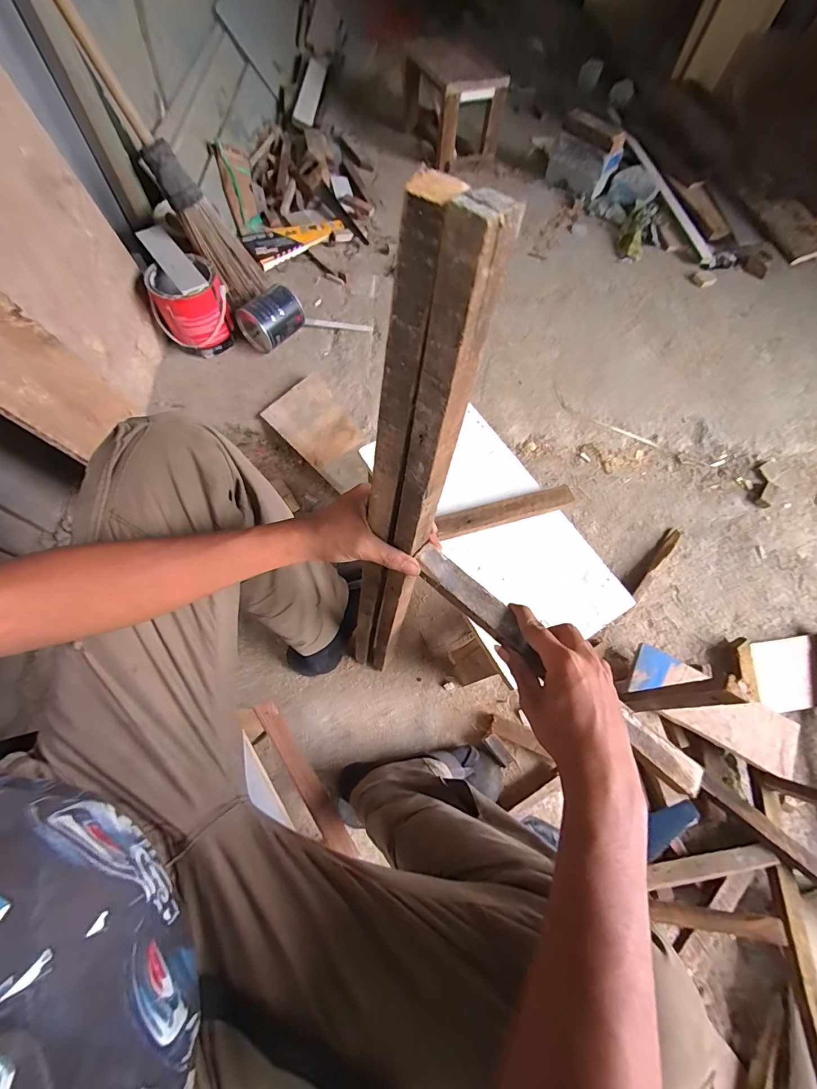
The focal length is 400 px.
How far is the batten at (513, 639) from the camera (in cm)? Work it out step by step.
Endpoints: (417, 552), (699, 788)
Real span ≈ 34.8 cm
Span in the image = sqrt((699 - 417)^2 + (788 - 552)^2) = 368 px
Depth = focal length * real span / span in the image = 400 * 34.8 / 368 = 37.8 cm
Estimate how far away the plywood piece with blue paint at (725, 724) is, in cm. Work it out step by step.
Endpoints: (632, 675), (799, 763)
Real span ≈ 33.8 cm
Span in the image = sqrt((799 - 632)^2 + (763 - 675)^2) = 189 px
Depth = focal length * real span / span in the image = 400 * 33.8 / 189 = 71.5 cm
